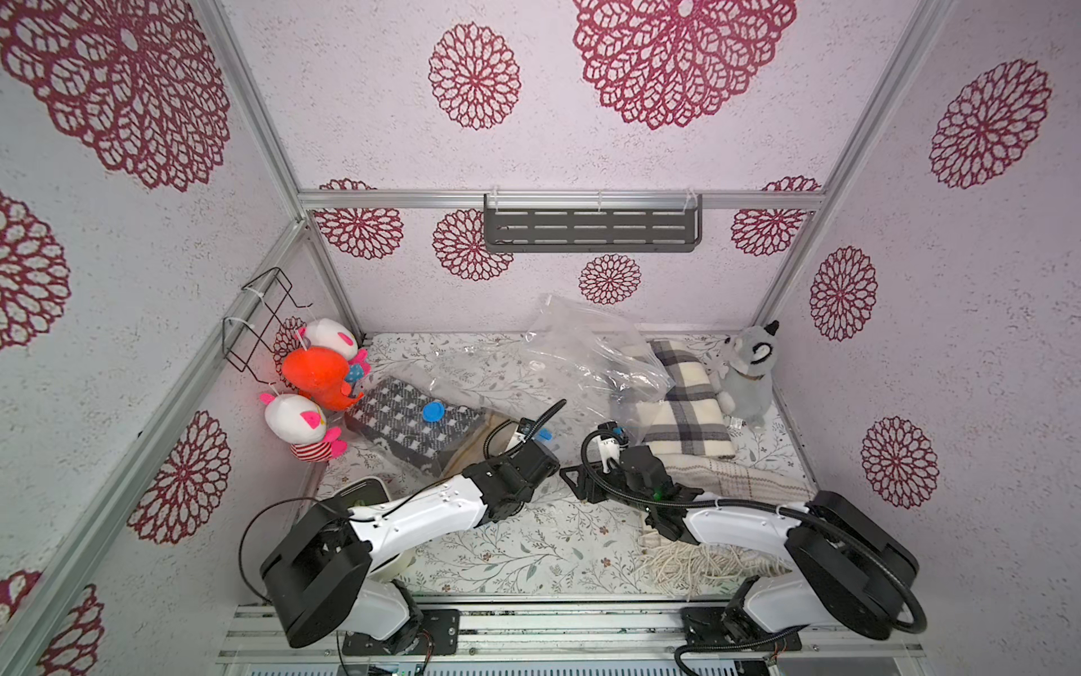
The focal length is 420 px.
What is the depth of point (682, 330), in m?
1.28
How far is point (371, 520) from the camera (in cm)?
46.7
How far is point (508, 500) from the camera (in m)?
0.61
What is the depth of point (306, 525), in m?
0.45
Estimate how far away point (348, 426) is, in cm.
98.2
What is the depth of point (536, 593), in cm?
80.4
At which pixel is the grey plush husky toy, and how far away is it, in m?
(737, 387), 0.987 m
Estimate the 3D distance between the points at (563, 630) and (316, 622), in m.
0.49
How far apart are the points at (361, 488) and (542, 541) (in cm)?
38.7
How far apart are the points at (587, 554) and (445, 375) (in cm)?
58.3
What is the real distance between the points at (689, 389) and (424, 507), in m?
0.77
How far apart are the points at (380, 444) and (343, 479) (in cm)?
11.3
